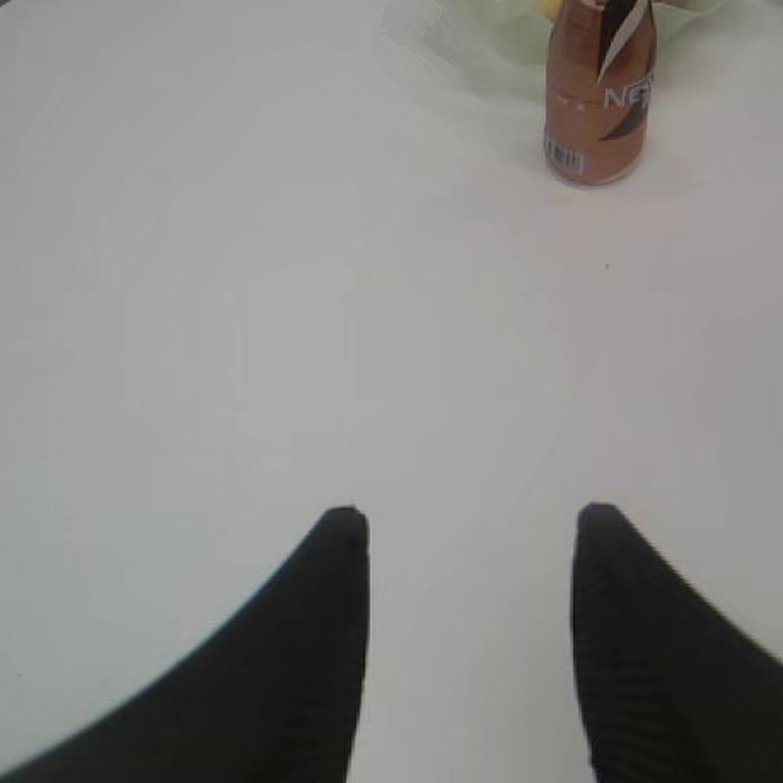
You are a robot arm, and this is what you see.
fingertip offset to the coffee = 69 millimetres to the right, then 38 millimetres up, then 351 millimetres forward
